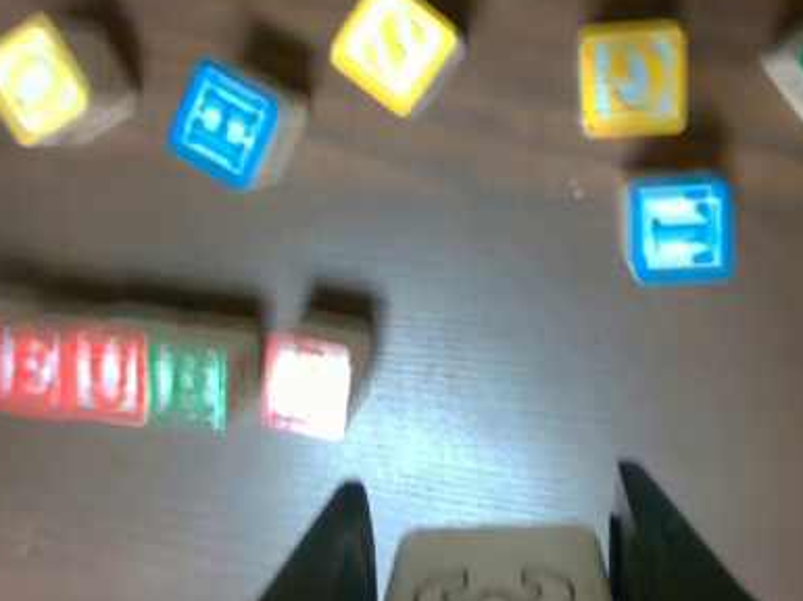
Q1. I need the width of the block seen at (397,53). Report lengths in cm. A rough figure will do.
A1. Approximately 3cm

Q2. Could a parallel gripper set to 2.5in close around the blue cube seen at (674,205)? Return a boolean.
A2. True

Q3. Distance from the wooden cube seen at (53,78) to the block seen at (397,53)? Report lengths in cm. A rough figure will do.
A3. Approximately 11cm

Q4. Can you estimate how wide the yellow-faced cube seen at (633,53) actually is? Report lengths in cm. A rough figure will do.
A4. Approximately 3cm

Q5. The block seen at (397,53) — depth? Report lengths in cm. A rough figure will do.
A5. Approximately 21cm

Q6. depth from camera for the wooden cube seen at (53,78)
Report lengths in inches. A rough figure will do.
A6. Approximately 9in

